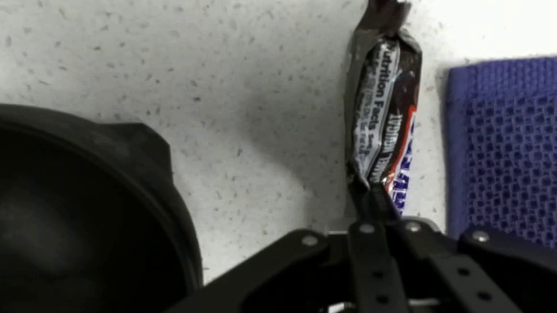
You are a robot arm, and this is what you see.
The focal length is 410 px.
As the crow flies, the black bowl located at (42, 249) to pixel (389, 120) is 17.1 centimeters.
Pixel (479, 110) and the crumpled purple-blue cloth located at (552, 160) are 3.9 centimeters apart.
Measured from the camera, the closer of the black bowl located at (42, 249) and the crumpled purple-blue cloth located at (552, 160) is the crumpled purple-blue cloth.
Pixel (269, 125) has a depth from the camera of 18.0 centimeters.
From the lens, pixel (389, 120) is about 15.0 centimeters away.
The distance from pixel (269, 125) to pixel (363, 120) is 4.6 centimeters.
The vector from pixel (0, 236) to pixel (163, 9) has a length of 12.8 centimeters.
